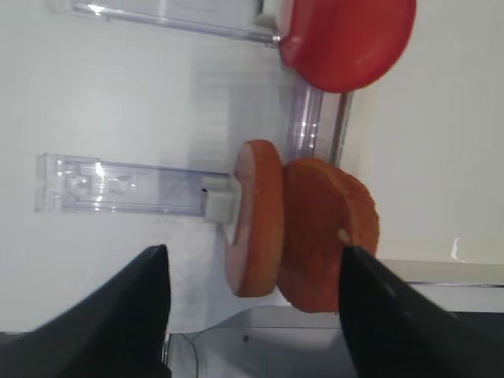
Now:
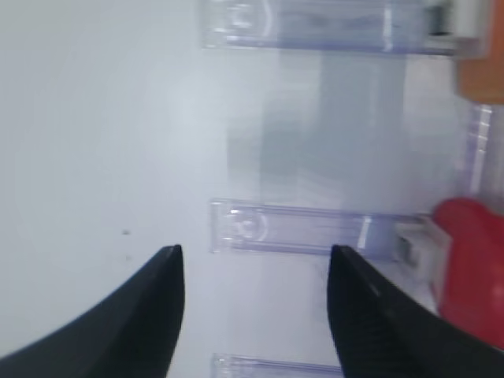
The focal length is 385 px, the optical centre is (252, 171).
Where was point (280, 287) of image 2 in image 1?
[129, 71]
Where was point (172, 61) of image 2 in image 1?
out of view
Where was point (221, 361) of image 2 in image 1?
[58, 164]
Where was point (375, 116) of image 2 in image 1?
out of view
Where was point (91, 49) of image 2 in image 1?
out of view
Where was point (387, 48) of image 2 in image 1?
out of view
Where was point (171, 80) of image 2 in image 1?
out of view
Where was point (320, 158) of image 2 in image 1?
out of view
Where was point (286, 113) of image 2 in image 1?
out of view
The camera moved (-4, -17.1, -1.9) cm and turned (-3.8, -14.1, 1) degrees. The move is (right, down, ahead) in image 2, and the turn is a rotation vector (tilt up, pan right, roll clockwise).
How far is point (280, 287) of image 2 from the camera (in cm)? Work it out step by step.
Match in image 1: (129, 71)
Lens distortion: small
Corrected for the turn = (129, 71) rotated by (3.8, 14.1, -1) degrees = (224, 50)
Parallax in y = 50 - 287 = -237 px
Pixels from centre = 50 - 171 = -121 px
Depth = (focal length * move down - pixels from centre * move ahead) / parallax = (385 * (-17.1) - (-121) * (-1.9)) / (-237) = (-6583.5 - 229.9) / (-237) = -6813.4 / (-237) = 28.7 cm
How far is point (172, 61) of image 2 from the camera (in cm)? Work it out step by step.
Match in image 1: out of view, so can't triangulate
Depth: about 25.2 cm
